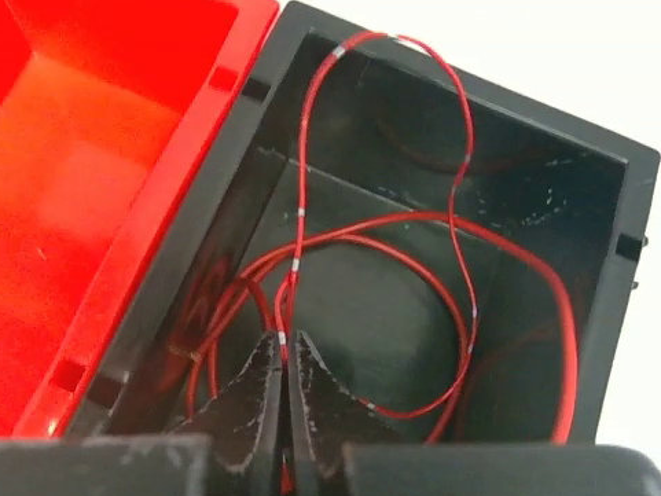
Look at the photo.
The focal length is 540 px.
So which is further, pixel (x=494, y=399) or pixel (x=538, y=22)? Tell me briefly.
Pixel (x=538, y=22), I'd say.

closer to camera: pixel (x=84, y=99) or pixel (x=415, y=103)? Tell me briefly.
It's pixel (x=415, y=103).

Estimate how far from the lens pixel (x=456, y=432) is. Report lengths in inches. Tell me briefly.
8 inches from the camera.

Pixel (x=215, y=333) or pixel (x=478, y=44), which one's closer? Tell me briefly.
Pixel (x=215, y=333), by the look of it.

